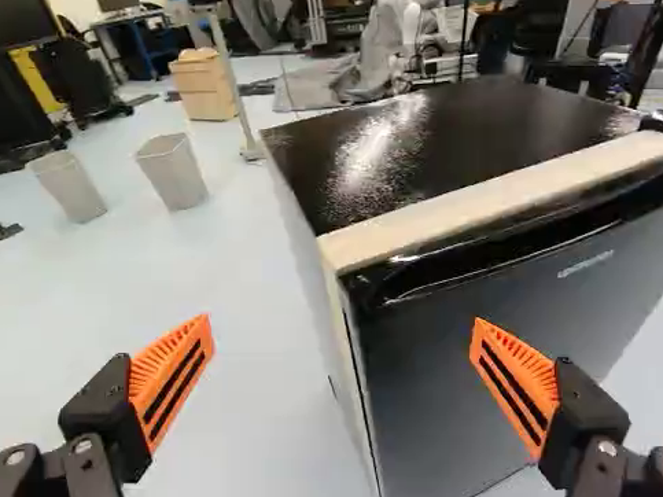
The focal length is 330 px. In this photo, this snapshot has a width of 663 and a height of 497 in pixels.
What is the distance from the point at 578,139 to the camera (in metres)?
0.368

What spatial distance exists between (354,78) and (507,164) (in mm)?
3724

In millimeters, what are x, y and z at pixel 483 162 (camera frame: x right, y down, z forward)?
(169, -95, 355)

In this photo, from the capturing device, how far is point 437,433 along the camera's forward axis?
43.9 centimetres

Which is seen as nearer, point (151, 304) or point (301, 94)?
point (151, 304)

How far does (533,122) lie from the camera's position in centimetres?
42.3

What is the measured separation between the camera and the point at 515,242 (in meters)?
0.274

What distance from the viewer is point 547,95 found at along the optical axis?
499mm

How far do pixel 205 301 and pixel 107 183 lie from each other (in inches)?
71.27

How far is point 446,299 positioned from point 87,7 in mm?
7568

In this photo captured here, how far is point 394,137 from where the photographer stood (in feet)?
1.447

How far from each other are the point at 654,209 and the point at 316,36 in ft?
19.585

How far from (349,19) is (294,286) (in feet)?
17.359

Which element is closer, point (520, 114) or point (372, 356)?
point (372, 356)

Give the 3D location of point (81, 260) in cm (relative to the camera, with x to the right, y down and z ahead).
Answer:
(-133.0, 6.3, 179.5)

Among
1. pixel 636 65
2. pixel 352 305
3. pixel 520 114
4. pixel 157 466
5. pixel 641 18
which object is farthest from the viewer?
pixel 641 18

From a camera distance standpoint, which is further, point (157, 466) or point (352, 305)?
point (157, 466)

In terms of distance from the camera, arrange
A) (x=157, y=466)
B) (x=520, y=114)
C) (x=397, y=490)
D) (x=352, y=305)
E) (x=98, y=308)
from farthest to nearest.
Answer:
(x=98, y=308) > (x=157, y=466) > (x=397, y=490) > (x=520, y=114) > (x=352, y=305)

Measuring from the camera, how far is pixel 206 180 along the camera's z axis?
233.8 centimetres

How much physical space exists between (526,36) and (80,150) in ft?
13.198

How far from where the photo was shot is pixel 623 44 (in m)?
2.315

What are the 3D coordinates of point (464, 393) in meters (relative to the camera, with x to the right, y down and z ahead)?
(0.164, 0.178, 0.393)

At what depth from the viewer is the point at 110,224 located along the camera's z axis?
6.767ft
